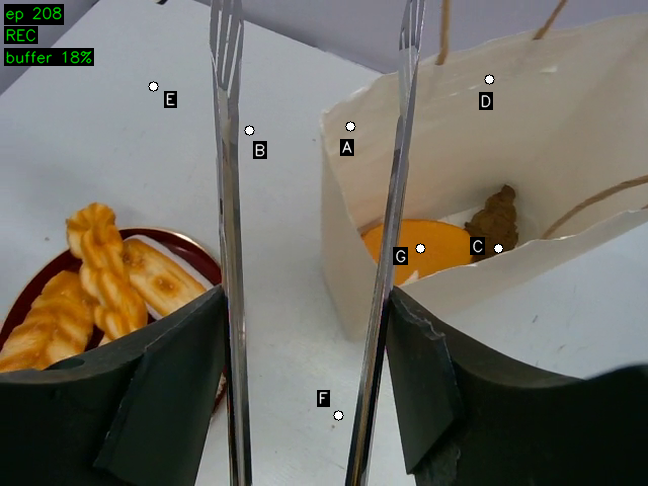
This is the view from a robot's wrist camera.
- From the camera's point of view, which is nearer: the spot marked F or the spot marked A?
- The spot marked A.
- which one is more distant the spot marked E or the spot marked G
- The spot marked E.
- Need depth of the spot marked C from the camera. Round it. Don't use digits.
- Twenty inches.
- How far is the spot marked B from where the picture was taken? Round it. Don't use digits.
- Twenty-four inches.
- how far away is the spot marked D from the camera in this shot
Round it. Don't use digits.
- Twelve inches.
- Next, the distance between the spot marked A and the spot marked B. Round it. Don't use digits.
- Fifteen inches.
